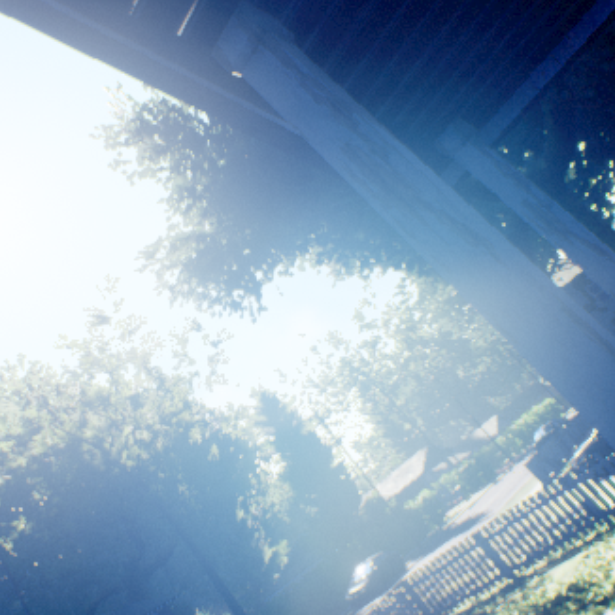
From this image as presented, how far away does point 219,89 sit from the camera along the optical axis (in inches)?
152

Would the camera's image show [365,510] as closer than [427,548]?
No

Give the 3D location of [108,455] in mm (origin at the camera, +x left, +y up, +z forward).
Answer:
(12303, -9111, 34978)

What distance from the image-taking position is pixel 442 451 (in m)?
75.3

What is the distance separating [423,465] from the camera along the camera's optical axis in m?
69.0

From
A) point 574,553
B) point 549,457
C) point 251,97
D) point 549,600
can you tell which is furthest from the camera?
point 549,457

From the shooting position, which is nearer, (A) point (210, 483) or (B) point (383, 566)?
(B) point (383, 566)

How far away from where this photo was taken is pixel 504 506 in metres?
29.8

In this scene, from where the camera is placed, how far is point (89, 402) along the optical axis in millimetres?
33013

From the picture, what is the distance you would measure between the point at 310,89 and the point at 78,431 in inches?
1361

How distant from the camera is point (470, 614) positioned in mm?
14295

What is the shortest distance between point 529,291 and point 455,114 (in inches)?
114

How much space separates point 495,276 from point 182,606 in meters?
79.9

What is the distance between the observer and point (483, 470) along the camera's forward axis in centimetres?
6227

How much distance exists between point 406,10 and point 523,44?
151cm

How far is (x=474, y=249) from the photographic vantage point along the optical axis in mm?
2065

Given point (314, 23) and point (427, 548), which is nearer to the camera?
point (314, 23)

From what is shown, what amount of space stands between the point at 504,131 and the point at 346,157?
3154 millimetres

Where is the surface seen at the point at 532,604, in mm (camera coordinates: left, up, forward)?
(-3979, -5456, 11553)

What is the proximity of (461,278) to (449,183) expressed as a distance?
130 inches

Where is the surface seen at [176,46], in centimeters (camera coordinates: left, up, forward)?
(81, 155, 360)

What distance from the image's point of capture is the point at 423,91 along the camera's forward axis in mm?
4000

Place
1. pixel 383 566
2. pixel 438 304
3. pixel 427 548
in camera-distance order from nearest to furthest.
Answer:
pixel 383 566 < pixel 438 304 < pixel 427 548
